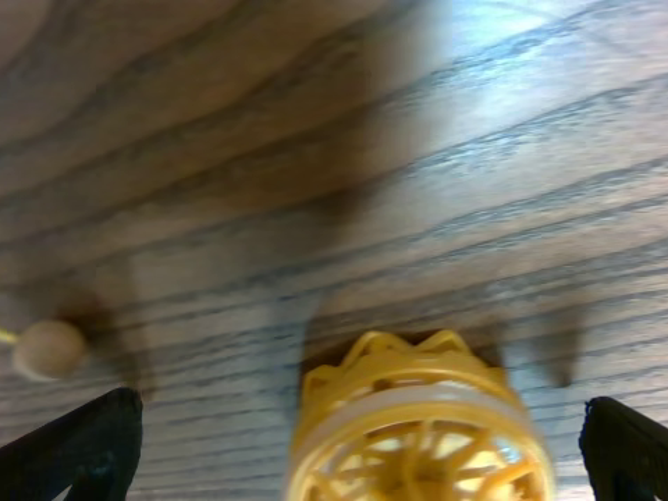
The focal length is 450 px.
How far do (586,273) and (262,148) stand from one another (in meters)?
0.069

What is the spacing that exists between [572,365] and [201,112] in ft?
0.306

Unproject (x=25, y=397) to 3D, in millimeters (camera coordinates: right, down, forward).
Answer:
(-70, 34, 107)

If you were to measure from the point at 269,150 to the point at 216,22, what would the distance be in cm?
2.2

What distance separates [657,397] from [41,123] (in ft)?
0.463

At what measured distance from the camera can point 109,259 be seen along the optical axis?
0.092m

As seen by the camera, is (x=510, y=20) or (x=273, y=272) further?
(x=273, y=272)

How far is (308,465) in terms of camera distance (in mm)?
81

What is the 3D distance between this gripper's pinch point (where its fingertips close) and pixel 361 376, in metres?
0.014

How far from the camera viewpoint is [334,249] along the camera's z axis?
89 mm

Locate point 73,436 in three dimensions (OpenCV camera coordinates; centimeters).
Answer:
(-4.2, 3.0, 7.6)

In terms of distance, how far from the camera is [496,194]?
0.273ft

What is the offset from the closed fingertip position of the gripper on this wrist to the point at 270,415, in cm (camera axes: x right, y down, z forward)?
(-2.0, 0.5, 1.2)

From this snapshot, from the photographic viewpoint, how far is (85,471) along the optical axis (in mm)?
80

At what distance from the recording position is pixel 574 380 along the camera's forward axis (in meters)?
0.100

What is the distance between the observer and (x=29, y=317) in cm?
9.8

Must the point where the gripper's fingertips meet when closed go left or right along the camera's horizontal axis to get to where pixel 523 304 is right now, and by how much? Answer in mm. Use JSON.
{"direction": "right", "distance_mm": 34}

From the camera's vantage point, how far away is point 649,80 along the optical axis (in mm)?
74

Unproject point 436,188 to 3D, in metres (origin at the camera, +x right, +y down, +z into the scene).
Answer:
(0.019, -0.012, 0.083)

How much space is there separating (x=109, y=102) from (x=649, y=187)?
99 millimetres

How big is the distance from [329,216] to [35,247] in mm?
58

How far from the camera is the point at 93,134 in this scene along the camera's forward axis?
0.270 feet
